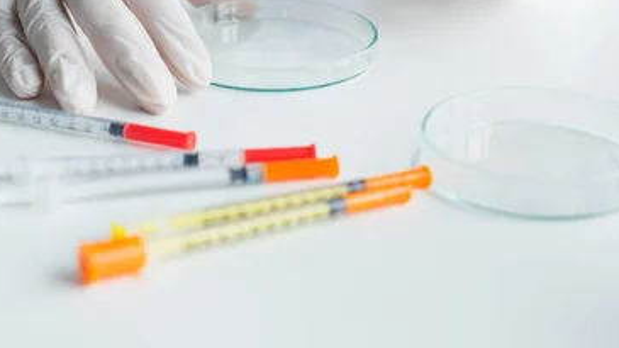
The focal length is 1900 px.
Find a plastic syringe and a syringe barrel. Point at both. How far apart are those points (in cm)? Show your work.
Plastic syringe: pixel (116, 165), depth ≈ 73.5 cm
Syringe barrel: pixel (221, 235), depth ≈ 68.9 cm
Offset in the image plane ≈ 4.7 cm
Depth offset = 73.5 − 68.9 = 4.6 cm
Distance = √(offset in the image plane² + depth offset²) = √(4.7² + 4.6²) = 6.6 cm
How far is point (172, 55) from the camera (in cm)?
80.1
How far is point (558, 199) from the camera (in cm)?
70.3
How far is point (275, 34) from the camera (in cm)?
86.6
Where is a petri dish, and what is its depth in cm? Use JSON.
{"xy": [538, 153], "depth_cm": 74.7}
